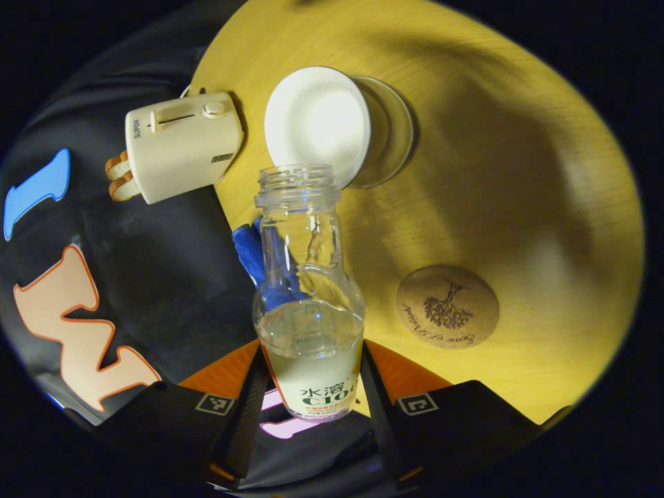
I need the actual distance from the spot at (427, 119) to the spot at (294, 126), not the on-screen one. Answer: approx. 8.9 centimeters
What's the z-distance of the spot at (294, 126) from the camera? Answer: approx. 13.1 centimeters
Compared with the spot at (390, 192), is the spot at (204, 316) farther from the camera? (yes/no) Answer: yes
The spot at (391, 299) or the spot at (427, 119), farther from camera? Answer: the spot at (391, 299)
